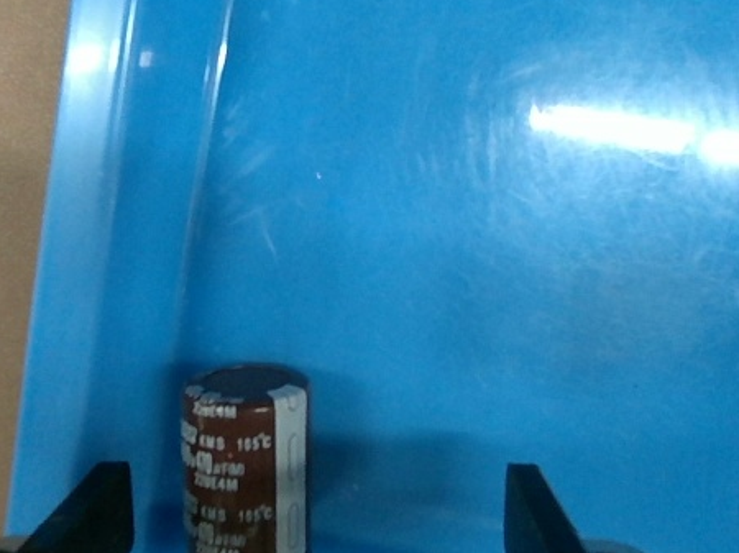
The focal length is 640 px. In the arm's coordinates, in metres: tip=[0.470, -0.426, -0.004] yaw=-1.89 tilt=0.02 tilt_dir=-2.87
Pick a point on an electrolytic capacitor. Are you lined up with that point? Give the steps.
Electrolytic capacitor: at (245, 481)
Where the gripper would land: (318, 498)
Error right in the image ≈ -0.013 m
Error up in the image ≈ 0.018 m
Image right, in the arm's axes = (cos(yaw), sin(yaw)) = (cos(-1.89), sin(-1.89)) = (-0.314, -0.949)
Image up, in the arm's axes = (-sin(yaw), cos(yaw)) = (0.949, -0.314)
Move = error right * image right + error up * image up = -0.013 * (-0.314, -0.949) + 0.018 * (0.949, -0.314) = (0.021, 0.007) m
New position = tip + move = (0.470, -0.426) + (0.021, 0.007) = (0.491, -0.419) m
Length of the move = sqrt(0.021^2 + 0.007^2) = 0.022 m
Lined up (within 0.02 m)? 0.022 >= 0.02, so no
